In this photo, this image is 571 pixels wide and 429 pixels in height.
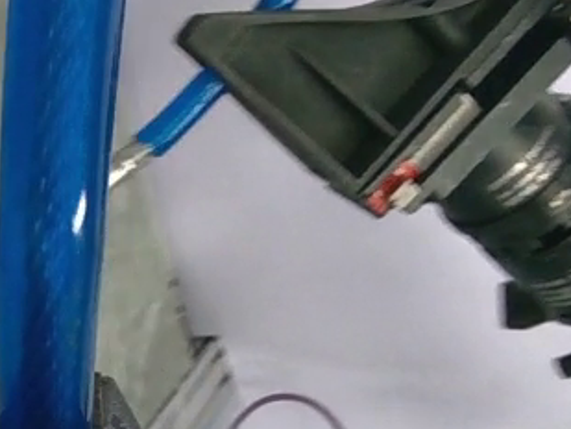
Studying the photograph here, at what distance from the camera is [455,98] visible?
11.71 inches

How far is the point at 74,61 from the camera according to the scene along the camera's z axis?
0.275 ft

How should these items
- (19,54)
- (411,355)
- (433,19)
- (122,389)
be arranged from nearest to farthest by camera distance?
(19,54) → (433,19) → (122,389) → (411,355)

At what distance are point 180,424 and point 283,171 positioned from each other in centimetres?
25.9

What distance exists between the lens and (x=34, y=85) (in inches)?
3.26

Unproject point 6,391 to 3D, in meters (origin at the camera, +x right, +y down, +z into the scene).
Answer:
(-0.033, 0.021, 0.091)

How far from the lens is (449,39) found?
0.300 meters

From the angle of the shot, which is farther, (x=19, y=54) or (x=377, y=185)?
(x=377, y=185)

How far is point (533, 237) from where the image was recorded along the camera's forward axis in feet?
1.098

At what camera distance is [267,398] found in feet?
2.844

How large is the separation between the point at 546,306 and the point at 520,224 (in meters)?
0.048

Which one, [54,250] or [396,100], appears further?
[396,100]

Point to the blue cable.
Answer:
(58, 121)

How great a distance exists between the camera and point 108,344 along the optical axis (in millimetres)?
654

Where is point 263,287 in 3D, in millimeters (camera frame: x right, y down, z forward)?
(-25, 74, 820)

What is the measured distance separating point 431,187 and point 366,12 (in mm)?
64

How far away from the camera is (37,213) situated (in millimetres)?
85
